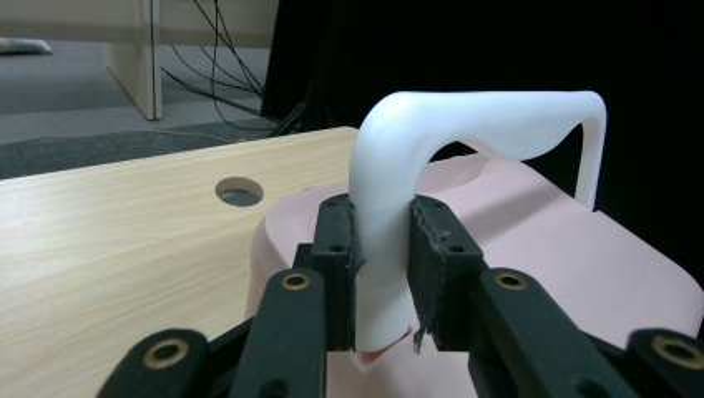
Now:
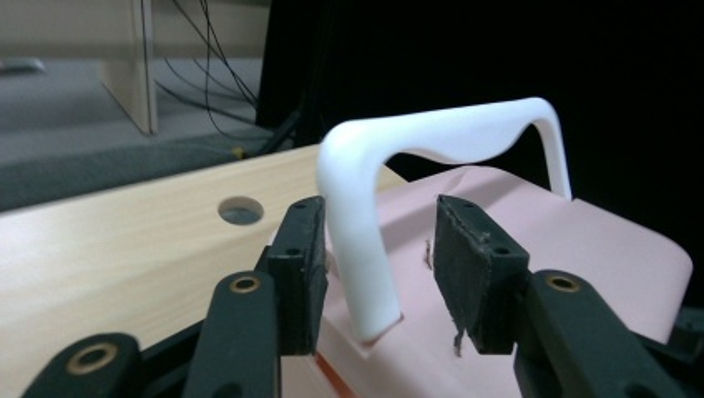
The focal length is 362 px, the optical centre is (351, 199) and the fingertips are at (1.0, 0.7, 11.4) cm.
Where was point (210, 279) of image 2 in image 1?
[203, 259]
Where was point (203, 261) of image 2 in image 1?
[197, 240]
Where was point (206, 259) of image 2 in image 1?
[200, 238]
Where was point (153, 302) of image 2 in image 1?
[141, 280]
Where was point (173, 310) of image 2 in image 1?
[160, 290]
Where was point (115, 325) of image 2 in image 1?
[98, 302]
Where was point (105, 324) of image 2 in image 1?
[87, 300]
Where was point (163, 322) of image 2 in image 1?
[150, 301]
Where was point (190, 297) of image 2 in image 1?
[180, 278]
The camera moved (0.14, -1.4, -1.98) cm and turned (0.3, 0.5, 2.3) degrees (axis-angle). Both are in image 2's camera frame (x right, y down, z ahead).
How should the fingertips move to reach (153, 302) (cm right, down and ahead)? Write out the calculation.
Same point in image 1: (141, 280)
Lens distortion: small
Without the rotation = (141, 280) rotated by (-0.3, -0.5, -2.3) degrees = (140, 291)
Parallax in x = 140 - 153 = -13 px
Pixels from centre = 140 - 351 = -211 px
Depth = (focal length * move right - pixels from centre * move ahead) / parallax = (362 * 0.14 - (-211) * (-1.98)) / (-13) = (50.68 - 417.78) / (-13) = -367.1 / (-13) = 28.2 cm
Right of the camera: about -15.6 cm
Down from the camera: about 8.2 cm
Offset = (right, down, depth) - fingertips = (-15.6, 8.2, 28.2) - (1.0, 0.7, 11.4) = (-16.6, 7.5, 16.8) cm
If I closed now, would that point be between the fingertips? no
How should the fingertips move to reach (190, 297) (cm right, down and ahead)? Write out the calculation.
Same point in image 1: (180, 278)
Lens distortion: small, but the parallax is too slight for a reliable depth
Depth by eye: about 30.1 cm
Right of the camera: about -13.5 cm
Down from the camera: about 8.3 cm
Offset = (right, down, depth) - fingertips = (-13.5, 8.3, 30.1) - (1.0, 0.7, 11.4) = (-14.5, 7.6, 18.7) cm
If I closed now, would that point be between the fingertips? no
